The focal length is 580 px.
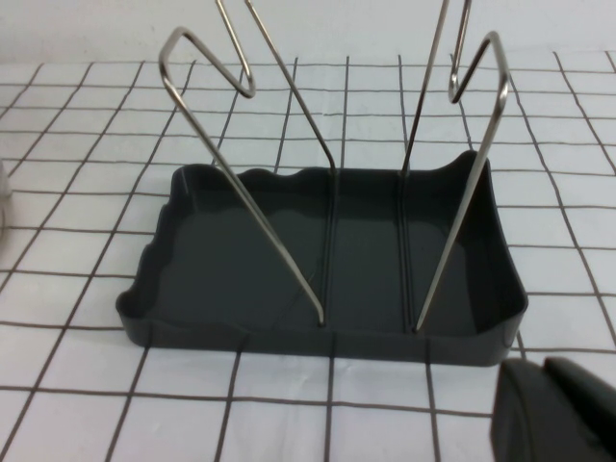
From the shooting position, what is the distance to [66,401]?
29.4 centimetres

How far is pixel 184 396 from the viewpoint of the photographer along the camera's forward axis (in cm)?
29.6

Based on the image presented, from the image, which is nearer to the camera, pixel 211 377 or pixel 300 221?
pixel 211 377

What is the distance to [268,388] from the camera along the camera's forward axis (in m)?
0.30

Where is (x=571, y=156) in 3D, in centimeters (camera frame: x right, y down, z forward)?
(20.1, -6.6, 44.7)

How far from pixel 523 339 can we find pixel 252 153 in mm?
243

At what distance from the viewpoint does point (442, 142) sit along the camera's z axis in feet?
1.51

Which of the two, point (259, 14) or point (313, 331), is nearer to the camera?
point (313, 331)

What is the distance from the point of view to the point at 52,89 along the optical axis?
1.735ft

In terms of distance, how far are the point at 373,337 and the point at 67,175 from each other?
268mm

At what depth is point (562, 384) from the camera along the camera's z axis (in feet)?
0.33

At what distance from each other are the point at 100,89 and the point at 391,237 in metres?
0.31

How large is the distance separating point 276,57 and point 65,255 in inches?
11.50

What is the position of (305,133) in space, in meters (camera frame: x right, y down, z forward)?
(0.000, -0.090, 0.476)

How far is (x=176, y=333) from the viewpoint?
0.31 m

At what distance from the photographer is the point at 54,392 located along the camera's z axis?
0.30 meters

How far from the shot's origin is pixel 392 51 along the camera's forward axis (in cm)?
55.4

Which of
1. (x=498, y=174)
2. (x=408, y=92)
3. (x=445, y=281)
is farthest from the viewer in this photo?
(x=408, y=92)

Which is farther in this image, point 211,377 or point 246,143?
point 246,143

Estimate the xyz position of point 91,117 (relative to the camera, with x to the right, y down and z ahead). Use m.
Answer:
(-0.180, -0.106, 0.493)

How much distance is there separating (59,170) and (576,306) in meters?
0.36

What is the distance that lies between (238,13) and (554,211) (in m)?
0.33

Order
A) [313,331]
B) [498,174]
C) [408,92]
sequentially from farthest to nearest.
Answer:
[408,92], [498,174], [313,331]
